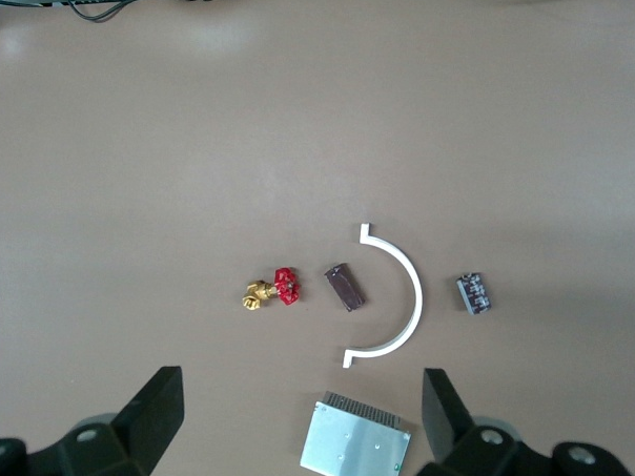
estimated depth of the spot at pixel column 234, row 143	585 mm.
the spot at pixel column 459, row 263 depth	531 mm.
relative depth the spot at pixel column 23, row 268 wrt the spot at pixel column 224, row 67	97 mm.
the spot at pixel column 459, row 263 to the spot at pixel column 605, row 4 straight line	354 mm.
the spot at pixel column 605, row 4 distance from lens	474 mm.
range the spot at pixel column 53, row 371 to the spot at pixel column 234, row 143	488 mm.
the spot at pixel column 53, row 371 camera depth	680 mm.
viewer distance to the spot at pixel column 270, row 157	575 mm.
